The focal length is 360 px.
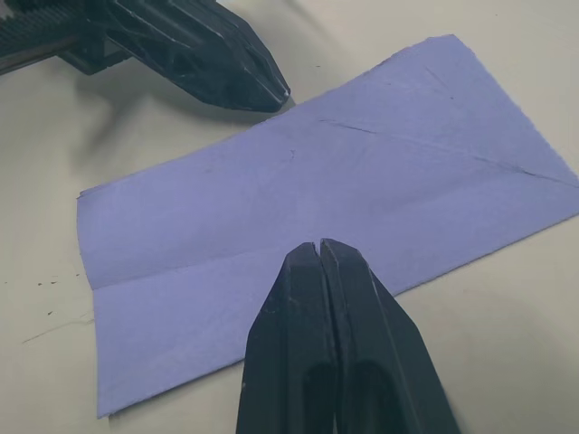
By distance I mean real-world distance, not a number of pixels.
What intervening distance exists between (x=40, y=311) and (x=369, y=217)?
102 mm

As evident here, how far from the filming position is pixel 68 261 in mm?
111

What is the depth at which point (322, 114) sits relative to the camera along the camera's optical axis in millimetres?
128

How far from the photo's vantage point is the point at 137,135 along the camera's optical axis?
0.139 m

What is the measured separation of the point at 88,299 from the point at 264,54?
9.6 centimetres

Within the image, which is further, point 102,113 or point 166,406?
point 102,113

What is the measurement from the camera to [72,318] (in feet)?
0.335

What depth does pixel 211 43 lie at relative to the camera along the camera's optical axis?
0.111 metres

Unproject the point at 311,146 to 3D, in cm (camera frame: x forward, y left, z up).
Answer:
(12.0, -0.7, 2.3)

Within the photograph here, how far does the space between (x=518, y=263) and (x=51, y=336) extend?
13.5 centimetres

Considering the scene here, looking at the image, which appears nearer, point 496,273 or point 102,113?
point 496,273

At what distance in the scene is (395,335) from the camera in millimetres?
63

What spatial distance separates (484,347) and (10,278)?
14.1 centimetres

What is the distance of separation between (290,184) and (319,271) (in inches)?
1.69

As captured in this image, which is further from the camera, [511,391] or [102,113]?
[102,113]

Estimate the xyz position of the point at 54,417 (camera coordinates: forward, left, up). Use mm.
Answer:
(90, 61, -52)

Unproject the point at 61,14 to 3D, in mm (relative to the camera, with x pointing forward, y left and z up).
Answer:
(111, 73, 63)

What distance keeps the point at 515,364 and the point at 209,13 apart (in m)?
0.133

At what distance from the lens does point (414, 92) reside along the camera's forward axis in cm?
12.7

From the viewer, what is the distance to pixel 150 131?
5.47 inches

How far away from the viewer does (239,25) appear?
11.5 centimetres
